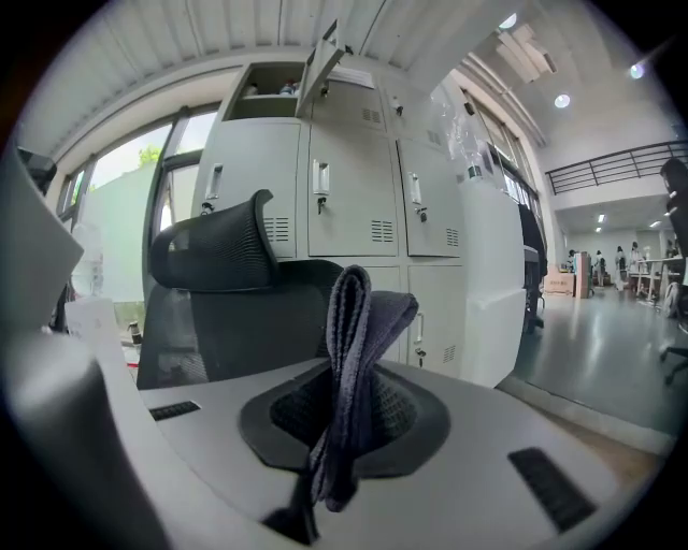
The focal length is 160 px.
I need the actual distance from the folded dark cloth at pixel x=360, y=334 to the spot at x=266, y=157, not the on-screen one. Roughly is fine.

520mm

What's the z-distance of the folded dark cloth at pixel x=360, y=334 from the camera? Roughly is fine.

91mm

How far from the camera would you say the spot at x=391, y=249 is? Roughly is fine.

468mm

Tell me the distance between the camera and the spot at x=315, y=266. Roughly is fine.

232mm

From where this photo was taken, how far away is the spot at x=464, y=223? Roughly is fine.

571mm

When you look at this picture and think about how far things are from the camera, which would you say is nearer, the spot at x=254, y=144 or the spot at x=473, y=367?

The spot at x=254, y=144

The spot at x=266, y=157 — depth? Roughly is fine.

371mm

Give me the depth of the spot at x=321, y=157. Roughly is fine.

414mm

